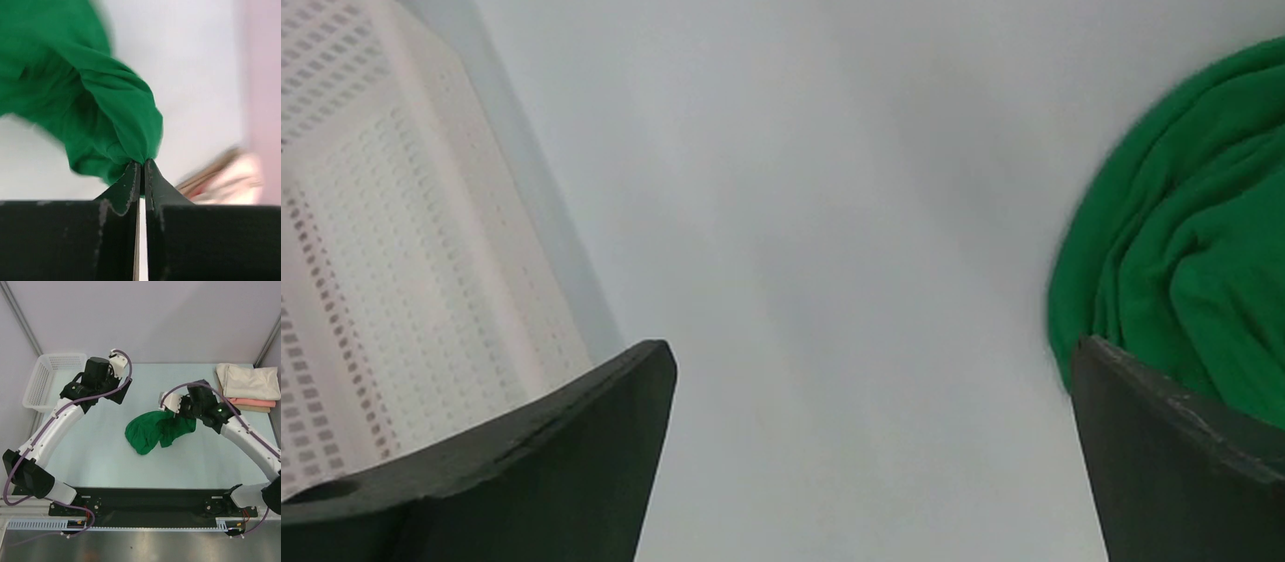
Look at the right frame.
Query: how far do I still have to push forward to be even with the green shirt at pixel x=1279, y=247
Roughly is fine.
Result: Roughly 13 centimetres.
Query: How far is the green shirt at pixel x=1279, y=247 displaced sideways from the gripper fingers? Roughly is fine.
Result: 18 centimetres right, roughly.
